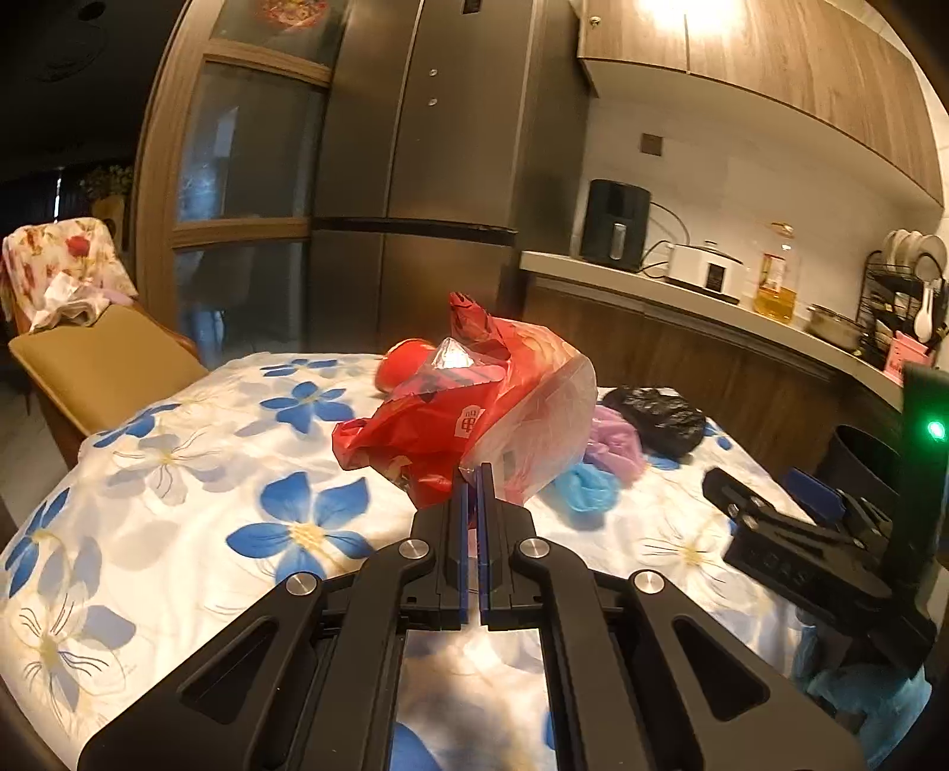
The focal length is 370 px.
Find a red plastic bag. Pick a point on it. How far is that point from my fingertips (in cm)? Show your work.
Where the fingertips would meet: at (471, 483), depth ≈ 13.1 cm
Red plastic bag: at (505, 394), depth ≈ 11.8 cm
Forward = object depth - fingertip depth = 11.8 - 13.1 = -1.3 cm
Right of the fingertips ≈ 1.1 cm
Down from the fingertips ≈ -3.3 cm
Straight-line distance = sqrt(forward^2 + right^2 + down^2) = sqrt((-1.3)^2 + 1.1^2 + (-3.3)^2) = 3.7 cm
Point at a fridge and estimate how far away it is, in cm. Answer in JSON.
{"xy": [449, 164], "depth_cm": 78.6}
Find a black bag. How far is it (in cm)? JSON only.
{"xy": [670, 426], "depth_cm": 31.6}
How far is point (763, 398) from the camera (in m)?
0.725
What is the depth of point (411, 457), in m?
0.116
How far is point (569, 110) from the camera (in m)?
0.921
